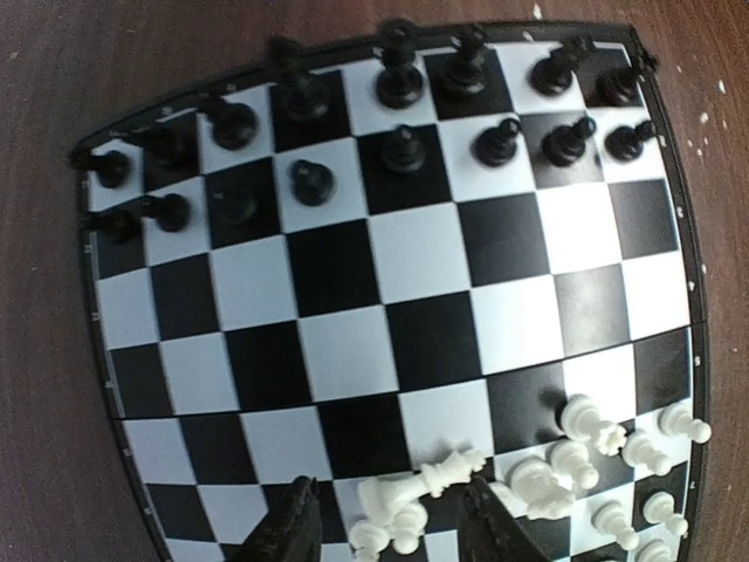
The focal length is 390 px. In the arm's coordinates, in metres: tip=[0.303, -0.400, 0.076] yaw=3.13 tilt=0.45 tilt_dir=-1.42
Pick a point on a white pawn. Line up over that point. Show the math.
White pawn: at (659, 509)
Spot straight below the gripper: (399, 437)
Error right in the picture ≈ 0.118 m
Error up in the picture ≈ -0.043 m
Picture right, in the arm's axes = (cos(yaw), sin(yaw)) = (cos(3.13), sin(3.13)) = (-1.000, 0.012)
Picture up, in the arm's axes = (-sin(yaw), cos(yaw)) = (-0.012, -1.000)
Move = error right × picture right + error up × picture up = 0.118 × (-1.000, 0.012) + (-0.043) × (-0.012, -1.000) = (-0.117, 0.044) m
Target = tip + move = (0.303, -0.400) + (-0.117, 0.044) = (0.186, -0.356) m
Length of the move = √((-0.117)² + 0.044²) = 0.125 m
Already lined up (within 0.02 m)? 0.125 ≥ 0.02, so no
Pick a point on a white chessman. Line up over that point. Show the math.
White chessman: at (583, 424)
Spot straight below the gripper: (399, 437)
Error right in the picture ≈ 0.069 m
Error up in the picture ≈ 0.006 m
Picture right, in the arm's axes = (cos(yaw), sin(yaw)) = (cos(3.13), sin(3.13)) = (-1.000, 0.012)
Picture up, in the arm's axes = (-sin(yaw), cos(yaw)) = (-0.012, -1.000)
Move = error right × picture right + error up × picture up = 0.069 × (-1.000, 0.012) + 0.006 × (-0.012, -1.000) = (-0.069, -0.005) m
Target = tip + move = (0.303, -0.400) + (-0.069, -0.005) = (0.234, -0.405) m
Length of the move = √((-0.069)² + (-0.005)²) = 0.069 m
Already lined up (within 0.02 m)? 0.069 ≥ 0.02, so no
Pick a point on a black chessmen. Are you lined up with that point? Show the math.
Black chessmen: at (399, 87)
Spot straight below the gripper: (399, 437)
Error right in the picture ≈ 0.002 m
Error up in the picture ≈ 0.129 m
Picture right, in the arm's axes = (cos(yaw), sin(yaw)) = (cos(3.13), sin(3.13)) = (-1.000, 0.012)
Picture up, in the arm's axes = (-sin(yaw), cos(yaw)) = (-0.012, -1.000)
Move = error right × picture right + error up × picture up = 0.002 × (-1.000, 0.012) + 0.129 × (-0.012, -1.000) = (-0.004, -0.129) m
Target = tip + move = (0.303, -0.400) + (-0.004, -0.129) = (0.299, -0.529) m
Length of the move = √((-0.004)² + (-0.129)²) = 0.129 m
Lined up (within 0.02 m)? 0.129 ≥ 0.02, so no
